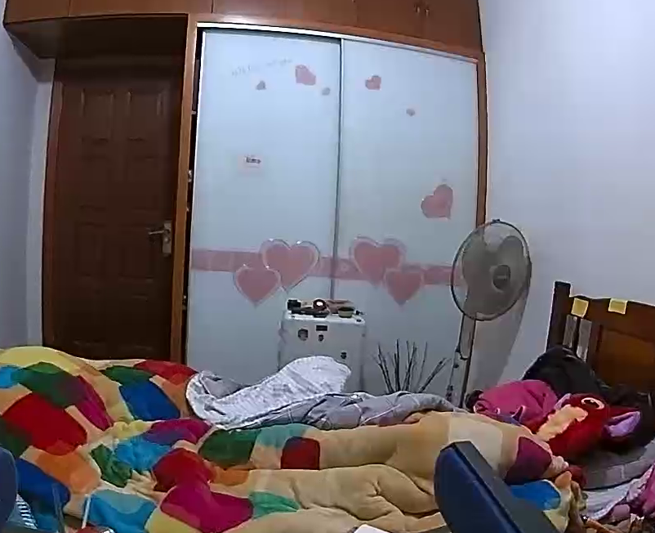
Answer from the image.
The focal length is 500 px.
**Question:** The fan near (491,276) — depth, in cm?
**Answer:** Approx. 206.6 centimetres

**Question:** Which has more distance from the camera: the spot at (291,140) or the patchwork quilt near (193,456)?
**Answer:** The spot at (291,140)

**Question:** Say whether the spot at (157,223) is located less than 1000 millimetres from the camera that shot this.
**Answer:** Nope

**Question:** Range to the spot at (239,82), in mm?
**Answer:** Approx. 2353 millimetres

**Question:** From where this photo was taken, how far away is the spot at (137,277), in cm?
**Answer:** Approx. 287.3 centimetres

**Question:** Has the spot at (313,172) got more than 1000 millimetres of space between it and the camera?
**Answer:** Yep

